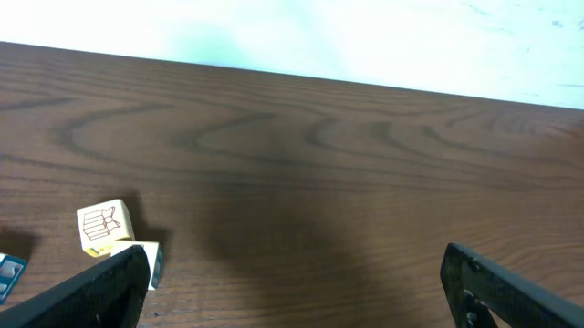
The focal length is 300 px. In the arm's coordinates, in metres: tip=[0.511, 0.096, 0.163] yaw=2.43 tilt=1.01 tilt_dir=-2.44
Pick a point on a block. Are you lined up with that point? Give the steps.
Block: pixel (104, 221)
Spot straight below the gripper: (238, 316)
Offset right in the image: about -0.106 m
Offset up in the image: about 0.056 m
Image right, in the arm's axes = (cos(yaw), sin(yaw)) = (cos(2.43), sin(2.43)) = (-0.757, 0.653)
Image up, in the arm's axes = (-sin(yaw), cos(yaw)) = (-0.653, -0.757)
Move = offset right * image right + offset up * image up = -0.106 * (-0.757, 0.653) + 0.056 * (-0.653, -0.757) = (0.044, -0.112) m
Goal = tip + move = (0.511, 0.096) + (0.044, -0.112) = (0.555, -0.016) m
Length of the move = sqrt(0.044^2 + (-0.112)^2) = 0.120 m
Lined up (within 0.02 m)? 0.120 >= 0.02, so no
